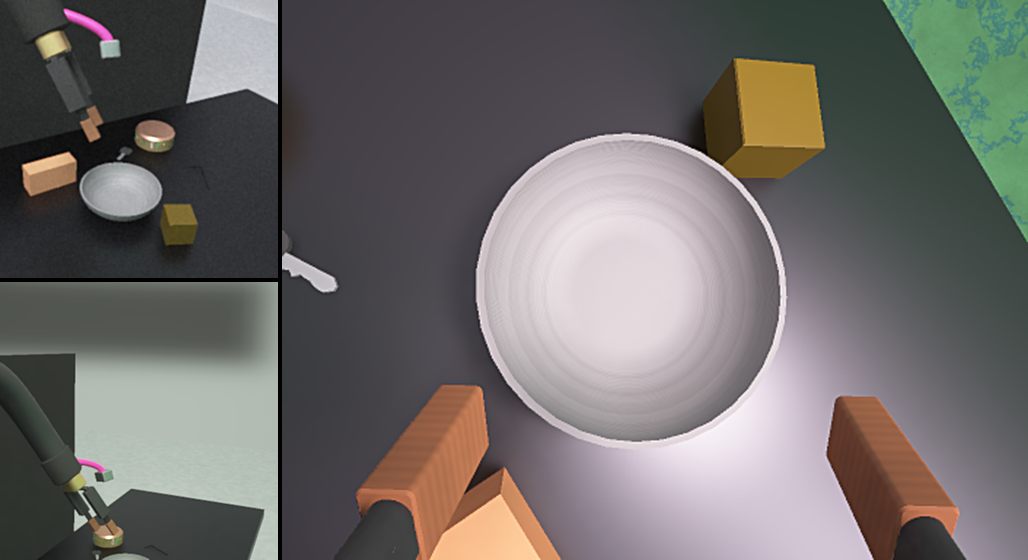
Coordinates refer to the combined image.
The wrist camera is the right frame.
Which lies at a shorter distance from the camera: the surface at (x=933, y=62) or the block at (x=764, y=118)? the block at (x=764, y=118)
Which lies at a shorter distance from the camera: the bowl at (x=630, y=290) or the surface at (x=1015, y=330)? the bowl at (x=630, y=290)
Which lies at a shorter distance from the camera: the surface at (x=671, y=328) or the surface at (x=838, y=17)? the surface at (x=671, y=328)
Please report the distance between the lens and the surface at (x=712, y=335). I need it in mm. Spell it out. two hundred forty-four millimetres
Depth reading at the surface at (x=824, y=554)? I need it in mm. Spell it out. two hundred fifty-three millimetres
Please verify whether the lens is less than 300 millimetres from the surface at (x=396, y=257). yes
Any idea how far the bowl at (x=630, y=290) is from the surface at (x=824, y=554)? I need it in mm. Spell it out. one hundred sixty-nine millimetres
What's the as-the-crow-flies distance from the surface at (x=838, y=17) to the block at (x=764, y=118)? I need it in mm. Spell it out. one hundred thirty-four millimetres
